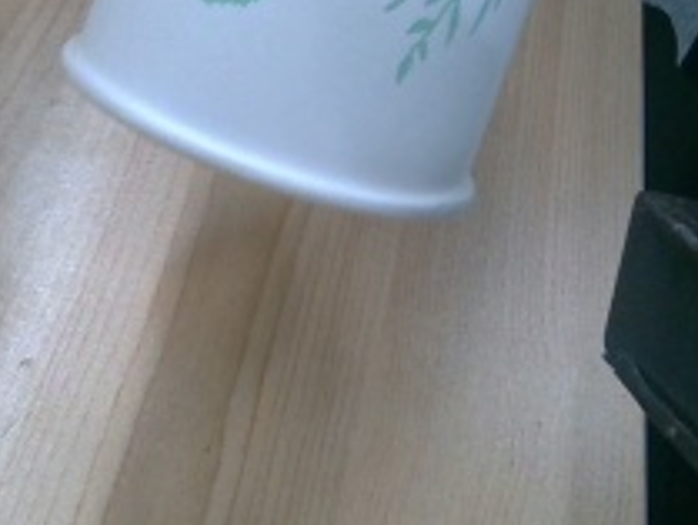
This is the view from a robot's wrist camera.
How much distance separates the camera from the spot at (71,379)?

~14.9 centimetres

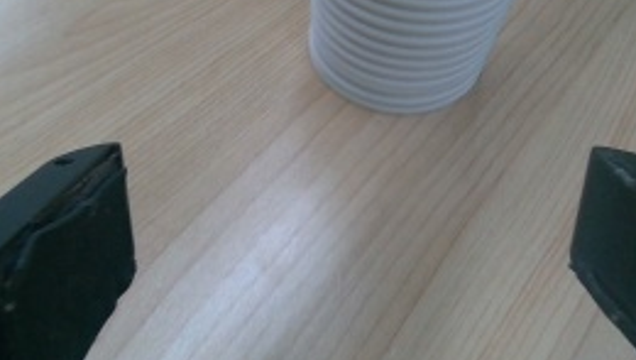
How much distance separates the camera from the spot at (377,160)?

~19.4 centimetres

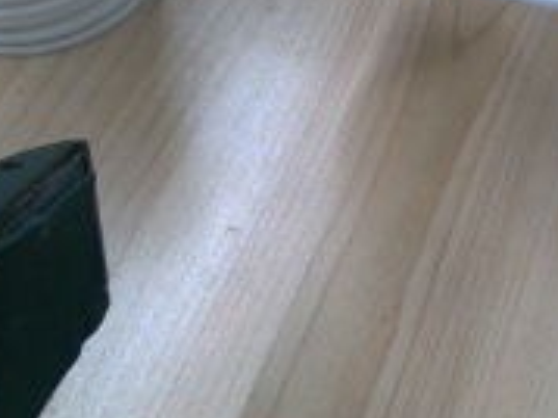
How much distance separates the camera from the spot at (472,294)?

~16.0 centimetres

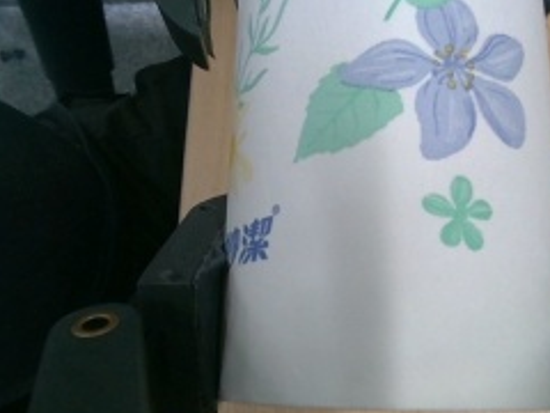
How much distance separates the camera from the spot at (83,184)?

~30.3 centimetres

